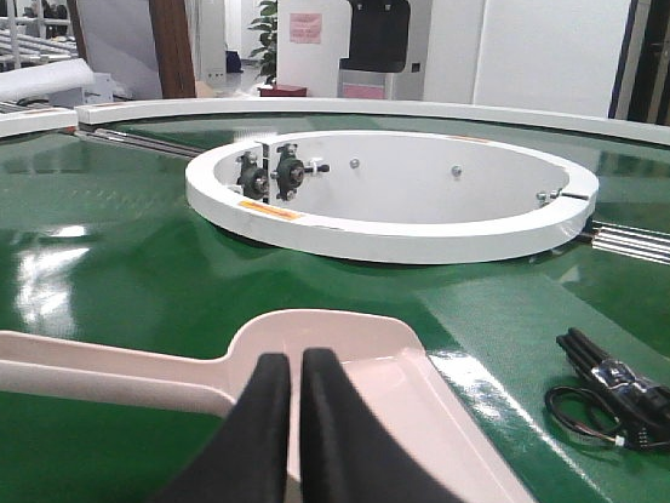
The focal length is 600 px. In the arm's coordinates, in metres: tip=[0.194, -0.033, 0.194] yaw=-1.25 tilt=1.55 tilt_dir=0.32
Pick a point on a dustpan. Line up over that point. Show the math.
Dustpan: pixel (384, 375)
Going straight down, the gripper lands at: (293, 389)
Gap right in the picture ≈ 0.071 m
Gap up in the picture ≈ 0.263 m
Picture right, in the arm's axes = (cos(yaw), sin(yaw)) = (cos(-1.25), sin(-1.25)) = (0.315, -0.949)
Picture up, in the arm's axes = (-sin(yaw), cos(yaw)) = (0.949, 0.315)
Move = gap right * picture right + gap up * picture up = 0.071 * (0.315, -0.949) + 0.263 * (0.949, 0.315) = (0.272, 0.015) m
Goal = tip + move = (0.194, -0.033) + (0.272, 0.015) = (0.466, -0.018) m
Distance to move = sqrt(0.272^2 + 0.015^2) = 0.272 m
Lined up before moving (within 0.02 m)? 0.272 >= 0.02, so no
